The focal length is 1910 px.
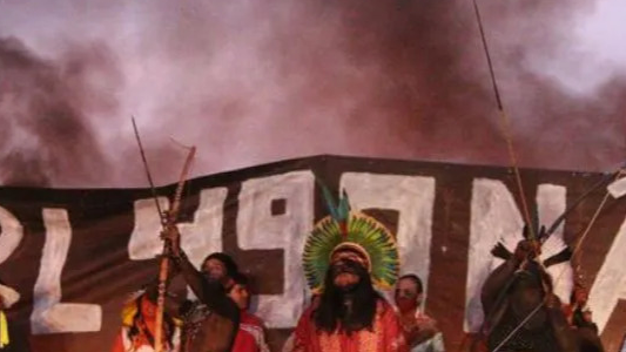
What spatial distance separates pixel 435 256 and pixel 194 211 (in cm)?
247

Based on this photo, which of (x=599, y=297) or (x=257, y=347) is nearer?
(x=257, y=347)

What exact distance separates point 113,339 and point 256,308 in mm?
1535

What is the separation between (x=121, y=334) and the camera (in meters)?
13.8

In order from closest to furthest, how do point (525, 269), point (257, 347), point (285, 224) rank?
1. point (525, 269)
2. point (257, 347)
3. point (285, 224)

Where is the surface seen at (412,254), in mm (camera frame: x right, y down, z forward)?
(994, 778, 18988)

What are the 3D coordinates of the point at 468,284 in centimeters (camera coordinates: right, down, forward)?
(155, 108, 1900)

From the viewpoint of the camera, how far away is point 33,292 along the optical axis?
19281mm

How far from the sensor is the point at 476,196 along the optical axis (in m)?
19.2

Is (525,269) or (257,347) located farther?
(257,347)

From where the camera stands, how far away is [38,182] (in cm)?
3553

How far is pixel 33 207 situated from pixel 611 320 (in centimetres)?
596

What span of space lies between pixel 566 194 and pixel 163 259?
8.86 metres

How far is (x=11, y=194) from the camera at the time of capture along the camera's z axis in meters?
19.5

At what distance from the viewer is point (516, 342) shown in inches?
383

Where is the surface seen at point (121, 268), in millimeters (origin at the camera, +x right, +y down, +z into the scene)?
(-1925, 928, 19235)

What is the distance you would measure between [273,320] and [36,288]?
8.00ft

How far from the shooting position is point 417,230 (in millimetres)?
19038

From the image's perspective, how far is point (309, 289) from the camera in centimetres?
1880

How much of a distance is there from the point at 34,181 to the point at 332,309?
87.9ft

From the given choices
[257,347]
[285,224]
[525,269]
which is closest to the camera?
[525,269]

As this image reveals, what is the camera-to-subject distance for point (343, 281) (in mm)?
9889
